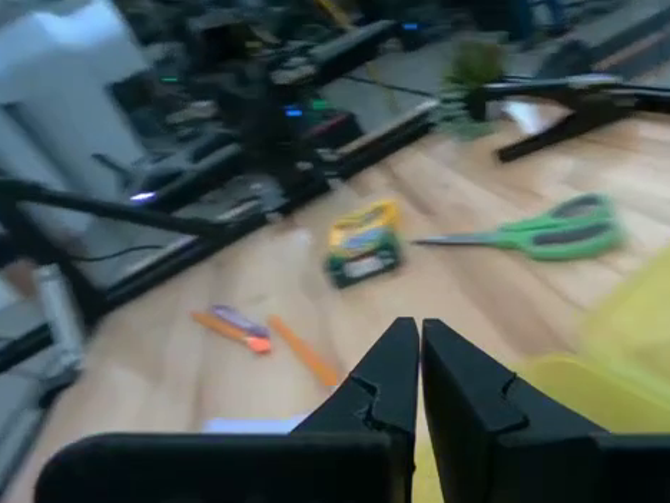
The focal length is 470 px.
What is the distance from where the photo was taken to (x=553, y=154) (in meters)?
0.469

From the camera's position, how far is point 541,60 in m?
0.617

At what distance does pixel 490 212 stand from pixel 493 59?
258 mm

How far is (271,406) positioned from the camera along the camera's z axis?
35.9 centimetres

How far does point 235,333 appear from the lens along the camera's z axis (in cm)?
47.9

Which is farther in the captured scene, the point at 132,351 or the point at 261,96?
the point at 261,96

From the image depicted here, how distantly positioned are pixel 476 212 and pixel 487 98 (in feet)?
0.760

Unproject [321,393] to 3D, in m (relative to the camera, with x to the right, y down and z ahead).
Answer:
(-0.009, 0.104, 0.342)

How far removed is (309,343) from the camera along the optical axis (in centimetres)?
40.4

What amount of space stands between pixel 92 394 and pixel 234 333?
0.185 meters

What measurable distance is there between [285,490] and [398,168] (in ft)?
2.089

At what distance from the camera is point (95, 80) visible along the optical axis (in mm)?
4812

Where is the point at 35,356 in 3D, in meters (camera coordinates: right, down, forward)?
(-0.443, 0.156, 0.729)

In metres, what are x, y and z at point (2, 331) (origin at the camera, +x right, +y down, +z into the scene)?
(-0.518, 0.126, 0.772)

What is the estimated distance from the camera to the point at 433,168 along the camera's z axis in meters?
0.593

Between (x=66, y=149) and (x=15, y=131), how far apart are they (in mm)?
413

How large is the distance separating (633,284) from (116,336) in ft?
1.996

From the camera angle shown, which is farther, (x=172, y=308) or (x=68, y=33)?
(x=68, y=33)

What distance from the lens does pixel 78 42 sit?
469.4 cm

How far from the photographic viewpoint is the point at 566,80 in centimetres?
45.6

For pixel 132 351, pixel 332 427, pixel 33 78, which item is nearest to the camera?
pixel 332 427

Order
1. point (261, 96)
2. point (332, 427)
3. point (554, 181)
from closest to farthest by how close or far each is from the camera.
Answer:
1. point (332, 427)
2. point (554, 181)
3. point (261, 96)

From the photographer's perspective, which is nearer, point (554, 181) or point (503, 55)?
point (554, 181)
